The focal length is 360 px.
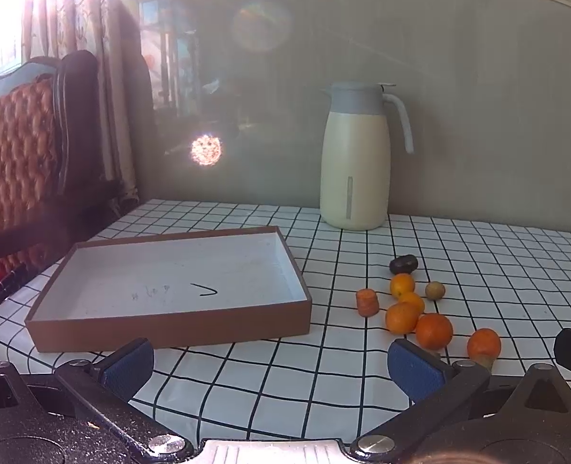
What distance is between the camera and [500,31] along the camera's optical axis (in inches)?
21.91

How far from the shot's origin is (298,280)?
411mm

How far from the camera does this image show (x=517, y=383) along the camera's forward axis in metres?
0.079

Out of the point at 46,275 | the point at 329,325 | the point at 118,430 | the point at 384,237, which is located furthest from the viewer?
the point at 384,237

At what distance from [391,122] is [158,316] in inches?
22.56

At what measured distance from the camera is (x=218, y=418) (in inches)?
10.76

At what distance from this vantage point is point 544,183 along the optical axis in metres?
0.644

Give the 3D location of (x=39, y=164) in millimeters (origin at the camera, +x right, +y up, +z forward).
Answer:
(-547, 161, 654)

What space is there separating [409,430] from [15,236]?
65.3cm

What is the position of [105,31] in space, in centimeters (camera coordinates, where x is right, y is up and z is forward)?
(-41.8, 48.5, 67.2)

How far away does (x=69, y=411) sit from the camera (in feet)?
0.243

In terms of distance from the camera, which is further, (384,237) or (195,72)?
(195,72)

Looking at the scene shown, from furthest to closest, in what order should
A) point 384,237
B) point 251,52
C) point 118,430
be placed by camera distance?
1. point 251,52
2. point 384,237
3. point 118,430

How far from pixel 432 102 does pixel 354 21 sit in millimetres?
229

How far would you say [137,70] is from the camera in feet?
2.470

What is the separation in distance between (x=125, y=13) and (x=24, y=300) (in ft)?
2.296

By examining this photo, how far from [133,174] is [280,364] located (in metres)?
0.682

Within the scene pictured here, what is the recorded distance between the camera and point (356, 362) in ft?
1.108

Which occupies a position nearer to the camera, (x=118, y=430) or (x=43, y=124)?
(x=118, y=430)

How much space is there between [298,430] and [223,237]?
1.083ft

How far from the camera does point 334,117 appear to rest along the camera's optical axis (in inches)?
23.70

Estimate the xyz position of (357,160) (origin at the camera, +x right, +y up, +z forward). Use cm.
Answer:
(12.4, 12.3, 59.9)

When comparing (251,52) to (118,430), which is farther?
(251,52)
